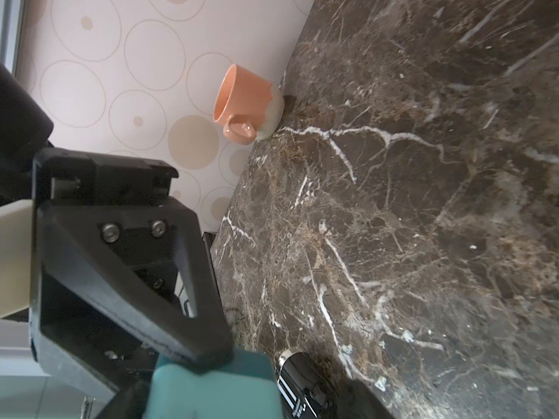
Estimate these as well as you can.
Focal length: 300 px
How far back from the lens is pixel (534,277)?
Maybe 176 mm.
How far back from the lens is pixel (339,12)?
Maybe 433 mm.
How far back from the lens is pixel (189,195)?
Maybe 658 mm.
